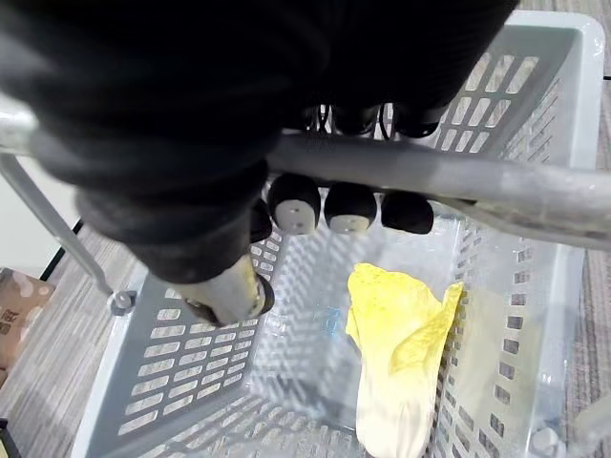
Prompt: Determine whether the spot at pixel (495, 207) is located at a distance greater than 50 millimeters from the camera. Yes or no?
Response: Yes

Prompt: Which of the spot at pixel (558, 241) and the spot at pixel (124, 417) is at the greater distance from the camera?
Response: The spot at pixel (124, 417) sits farther back.

Prompt: What's the depth of the spot at pixel (139, 166) in this frame? No need to be exact.
Response: It's 48 millimeters away.

Prompt: Out of the spot at pixel (543, 142) and the spot at pixel (242, 196), which one is the farther away?
Response: The spot at pixel (543, 142) is the more distant one.

Prompt: What distance separates the spot at pixel (369, 162) from the camera? No need to be exact.
Response: Maybe 80 millimeters.

Prompt: Straight-line distance, the spot at pixel (369, 162) to the spot at pixel (495, 207)? No need to be exact.
Response: Roughly 35 millimeters in a straight line.

Prompt: Calculate the distance from the spot at pixel (543, 142) to the spot at pixel (558, 241). No need to be exact.
Response: Approximately 146 millimeters.

